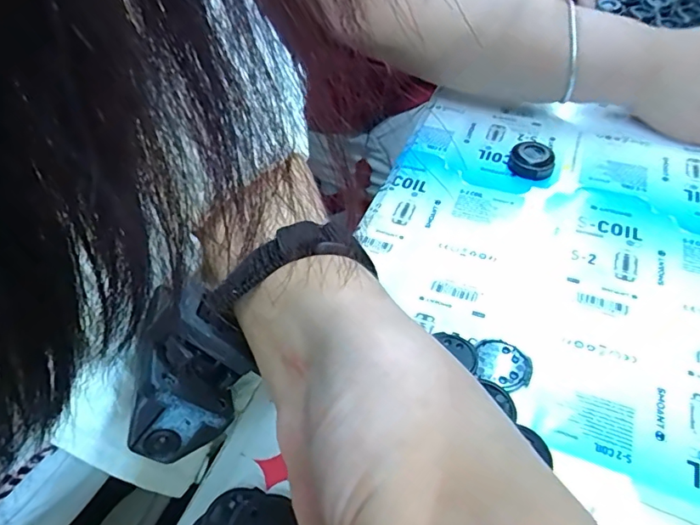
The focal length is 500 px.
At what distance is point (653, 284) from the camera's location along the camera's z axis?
0.948 ft

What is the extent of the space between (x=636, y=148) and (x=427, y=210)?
0.166 metres

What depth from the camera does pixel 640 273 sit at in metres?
0.295

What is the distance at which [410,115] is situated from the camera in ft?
2.040

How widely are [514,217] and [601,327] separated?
88mm

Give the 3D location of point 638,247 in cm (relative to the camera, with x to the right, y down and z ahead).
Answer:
(17.4, -0.9, 30.8)

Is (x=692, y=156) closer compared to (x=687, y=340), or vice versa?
(x=687, y=340)

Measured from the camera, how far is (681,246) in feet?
1.012

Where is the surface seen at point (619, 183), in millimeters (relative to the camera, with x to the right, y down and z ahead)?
(185, -55, 349)

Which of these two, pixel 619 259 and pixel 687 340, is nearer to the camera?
pixel 687 340

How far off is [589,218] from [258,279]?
0.797ft

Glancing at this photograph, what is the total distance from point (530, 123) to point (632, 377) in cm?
22.3

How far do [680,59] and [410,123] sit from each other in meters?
0.305

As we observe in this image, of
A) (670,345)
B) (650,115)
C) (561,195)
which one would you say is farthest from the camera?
(650,115)

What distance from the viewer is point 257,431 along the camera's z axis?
0.793ft

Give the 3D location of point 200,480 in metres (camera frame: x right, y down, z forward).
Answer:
(-0.068, 0.098, 0.225)

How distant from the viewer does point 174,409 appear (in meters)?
0.160

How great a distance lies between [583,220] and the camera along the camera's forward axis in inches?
12.83

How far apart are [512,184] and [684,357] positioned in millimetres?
149

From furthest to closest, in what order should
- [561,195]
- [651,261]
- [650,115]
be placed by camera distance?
[650,115]
[561,195]
[651,261]

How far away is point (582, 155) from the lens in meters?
0.369

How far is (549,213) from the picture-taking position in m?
0.329

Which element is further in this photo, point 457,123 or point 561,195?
point 457,123
